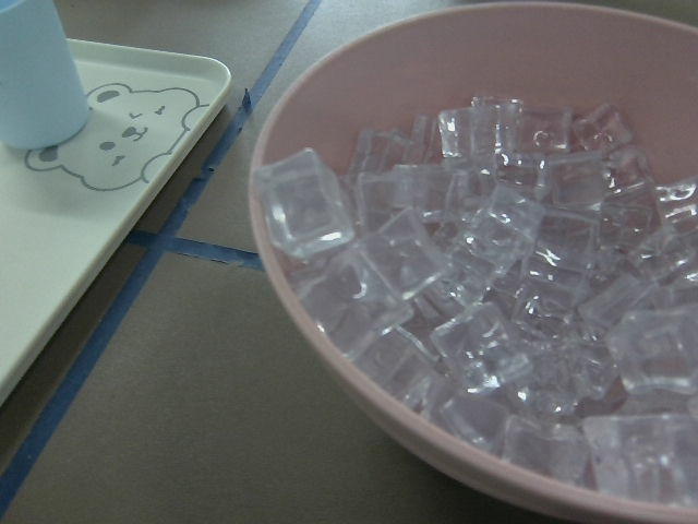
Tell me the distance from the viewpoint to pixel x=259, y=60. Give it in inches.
About 14.8 inches.
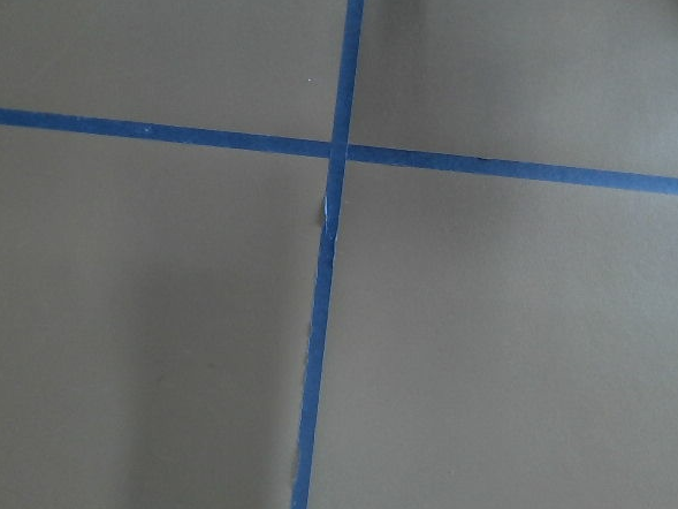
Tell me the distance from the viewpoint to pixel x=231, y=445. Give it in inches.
About 12.9 inches.
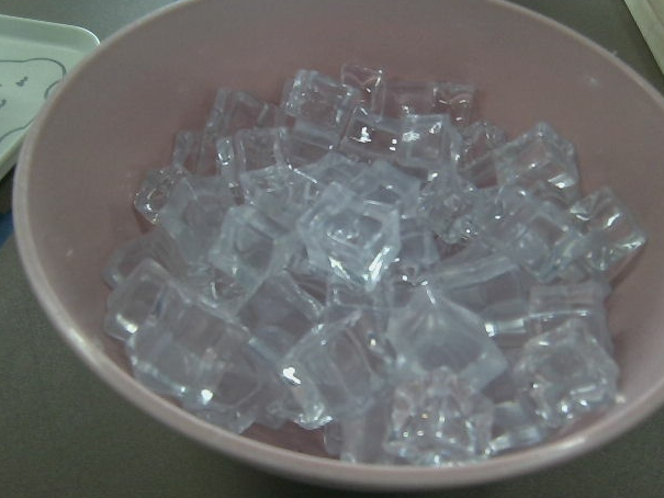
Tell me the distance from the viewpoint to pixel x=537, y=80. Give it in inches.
About 8.2 inches.
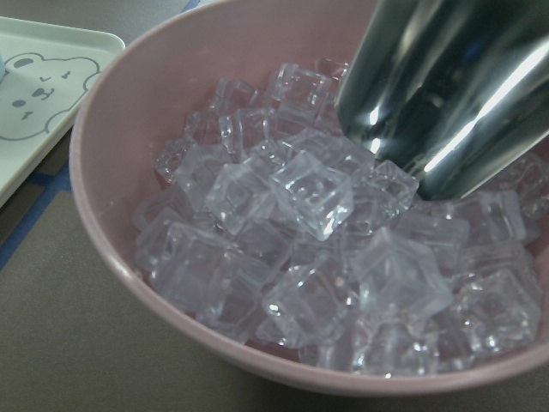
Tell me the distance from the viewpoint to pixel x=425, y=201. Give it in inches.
About 6.1 inches.
